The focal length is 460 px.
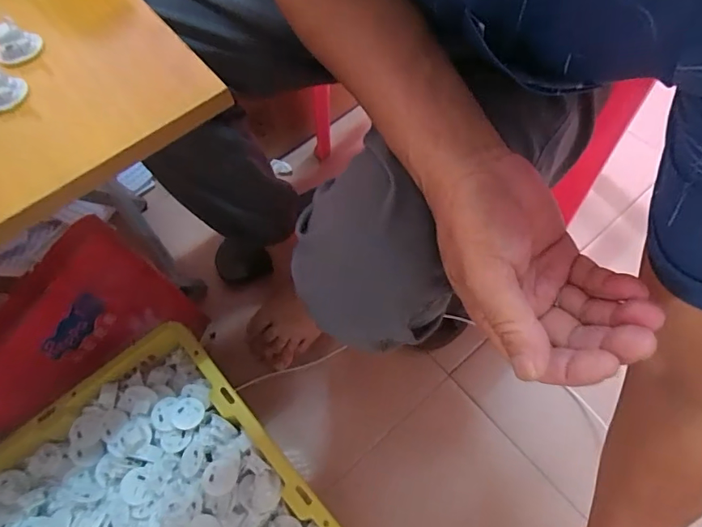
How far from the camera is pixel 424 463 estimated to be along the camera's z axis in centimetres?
66.9

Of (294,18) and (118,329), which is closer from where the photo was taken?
(294,18)

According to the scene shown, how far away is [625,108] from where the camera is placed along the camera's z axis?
0.415m

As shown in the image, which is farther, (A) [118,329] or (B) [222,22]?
(A) [118,329]

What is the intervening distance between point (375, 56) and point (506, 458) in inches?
23.23

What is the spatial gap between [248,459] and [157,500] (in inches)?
3.68

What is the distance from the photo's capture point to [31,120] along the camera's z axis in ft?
1.048

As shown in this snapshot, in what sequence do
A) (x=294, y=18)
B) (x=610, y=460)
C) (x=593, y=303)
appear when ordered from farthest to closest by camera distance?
(x=610, y=460), (x=294, y=18), (x=593, y=303)

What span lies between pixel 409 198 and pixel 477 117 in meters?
0.064

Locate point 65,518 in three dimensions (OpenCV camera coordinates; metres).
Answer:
(-0.271, 0.242, 0.439)

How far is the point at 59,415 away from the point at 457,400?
515 millimetres

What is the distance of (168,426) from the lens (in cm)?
47.2

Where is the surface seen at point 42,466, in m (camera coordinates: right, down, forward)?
(-0.317, 0.209, 0.476)

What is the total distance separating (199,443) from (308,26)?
1.290 ft

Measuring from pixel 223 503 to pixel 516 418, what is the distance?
436 mm

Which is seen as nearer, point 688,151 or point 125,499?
point 688,151

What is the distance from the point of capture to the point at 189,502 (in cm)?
43.7

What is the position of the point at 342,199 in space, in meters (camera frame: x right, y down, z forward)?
(-0.006, -0.042, 0.296)

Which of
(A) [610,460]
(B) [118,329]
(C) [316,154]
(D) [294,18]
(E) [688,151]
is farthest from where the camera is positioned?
(C) [316,154]

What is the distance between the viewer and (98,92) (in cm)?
31.8

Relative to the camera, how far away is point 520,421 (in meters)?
0.670

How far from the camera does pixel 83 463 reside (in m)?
0.476

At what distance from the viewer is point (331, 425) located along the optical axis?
0.677 m
